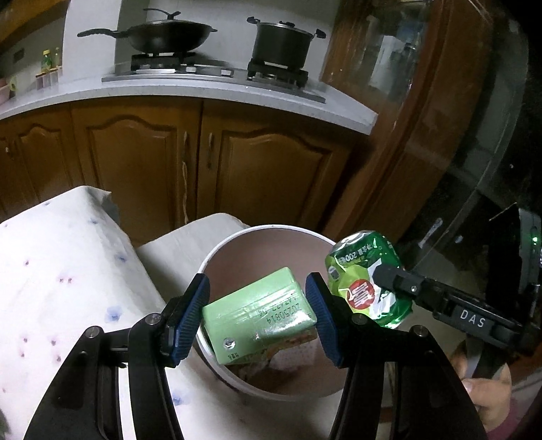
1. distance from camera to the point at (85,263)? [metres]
0.176m.
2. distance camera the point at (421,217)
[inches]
35.0in.
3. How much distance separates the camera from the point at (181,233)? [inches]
20.4in.
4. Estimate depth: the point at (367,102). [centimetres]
63.8cm.
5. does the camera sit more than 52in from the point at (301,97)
No.
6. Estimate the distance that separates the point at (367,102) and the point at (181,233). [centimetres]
73.1cm.
